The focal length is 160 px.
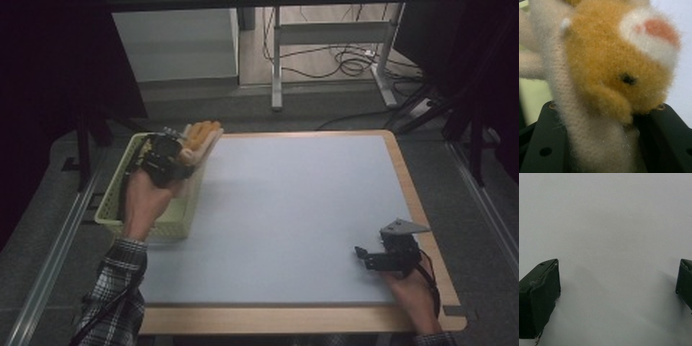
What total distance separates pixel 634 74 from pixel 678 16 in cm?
30.5

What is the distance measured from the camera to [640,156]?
78 millimetres

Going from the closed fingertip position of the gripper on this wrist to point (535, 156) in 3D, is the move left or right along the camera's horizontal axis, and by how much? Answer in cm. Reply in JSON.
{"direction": "left", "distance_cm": 1.6}

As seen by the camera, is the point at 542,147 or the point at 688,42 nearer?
the point at 542,147

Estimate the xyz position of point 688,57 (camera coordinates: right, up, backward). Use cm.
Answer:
(14.1, 5.0, -28.6)

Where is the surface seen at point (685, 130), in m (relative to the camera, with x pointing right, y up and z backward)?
(0.033, -0.018, -0.068)

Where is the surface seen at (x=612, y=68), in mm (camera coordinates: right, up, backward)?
(3, 7, -64)

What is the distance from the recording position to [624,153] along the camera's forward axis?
0.240 ft

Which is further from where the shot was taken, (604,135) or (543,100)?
(543,100)

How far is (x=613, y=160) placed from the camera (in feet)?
0.234

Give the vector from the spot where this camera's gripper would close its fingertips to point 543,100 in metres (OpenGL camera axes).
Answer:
(-0.093, -0.027, -0.135)

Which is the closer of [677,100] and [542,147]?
[542,147]

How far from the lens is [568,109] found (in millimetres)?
67

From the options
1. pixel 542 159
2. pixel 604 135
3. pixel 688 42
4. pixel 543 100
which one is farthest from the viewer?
pixel 688 42

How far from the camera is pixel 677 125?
71 mm

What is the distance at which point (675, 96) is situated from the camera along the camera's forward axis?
264 mm

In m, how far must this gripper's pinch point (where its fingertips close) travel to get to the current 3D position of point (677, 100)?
0.197

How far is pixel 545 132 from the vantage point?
0.061 meters

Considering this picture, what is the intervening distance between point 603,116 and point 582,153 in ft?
0.060

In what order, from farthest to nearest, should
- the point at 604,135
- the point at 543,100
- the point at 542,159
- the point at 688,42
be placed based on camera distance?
the point at 688,42
the point at 543,100
the point at 604,135
the point at 542,159

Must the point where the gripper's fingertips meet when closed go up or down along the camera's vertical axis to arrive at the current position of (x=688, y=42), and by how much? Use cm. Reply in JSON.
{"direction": "up", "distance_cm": 7.3}

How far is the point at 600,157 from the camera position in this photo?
69mm

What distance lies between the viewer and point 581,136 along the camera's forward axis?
2.64 inches

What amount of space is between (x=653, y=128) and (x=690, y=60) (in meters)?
0.254

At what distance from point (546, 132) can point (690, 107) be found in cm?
25.1

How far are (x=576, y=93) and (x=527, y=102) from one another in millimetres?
209

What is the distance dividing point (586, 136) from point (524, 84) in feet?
0.741
